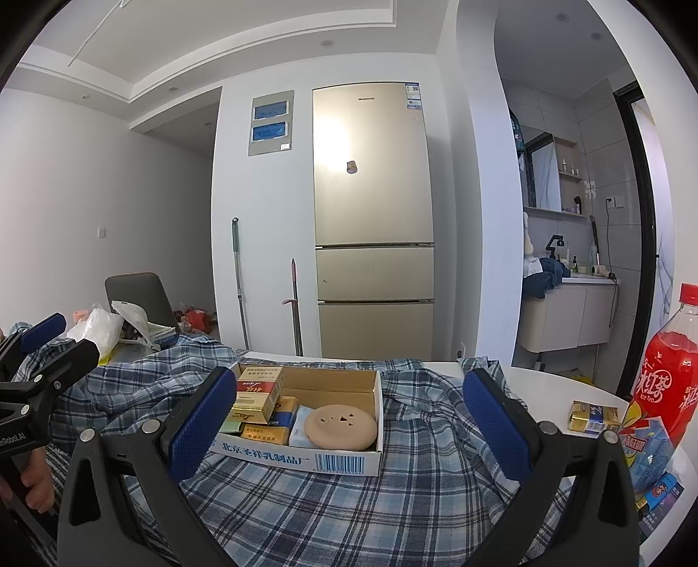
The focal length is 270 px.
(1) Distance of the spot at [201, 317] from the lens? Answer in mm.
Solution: 2756mm
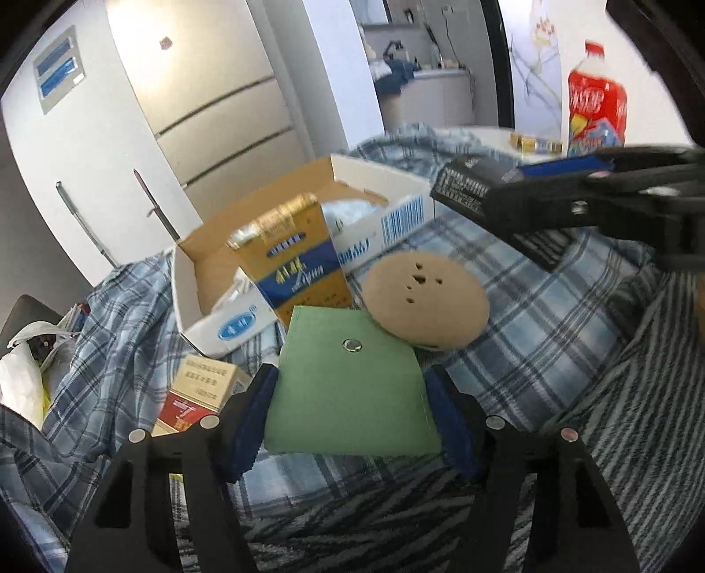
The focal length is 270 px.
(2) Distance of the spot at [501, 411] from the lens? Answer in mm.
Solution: 121mm
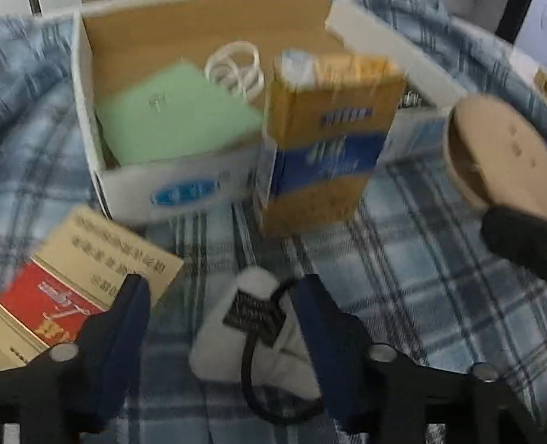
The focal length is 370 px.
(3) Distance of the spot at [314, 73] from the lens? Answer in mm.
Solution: 114mm
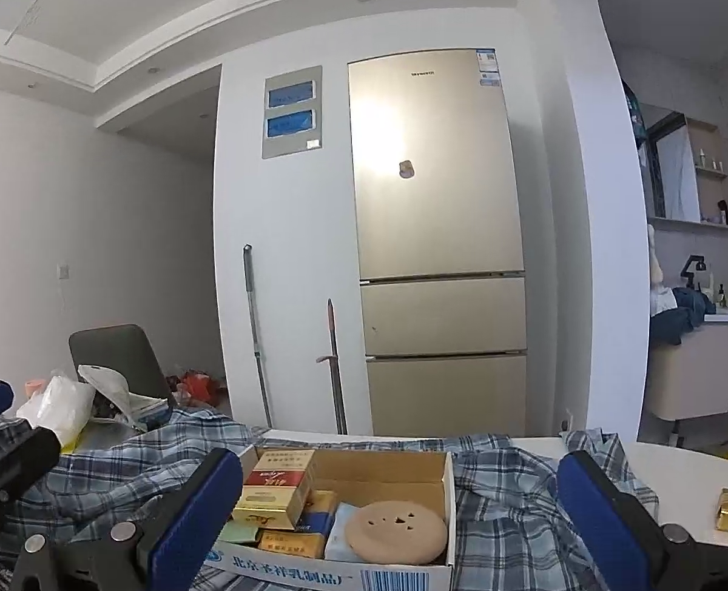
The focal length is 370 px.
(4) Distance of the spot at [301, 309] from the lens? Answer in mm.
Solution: 1800mm
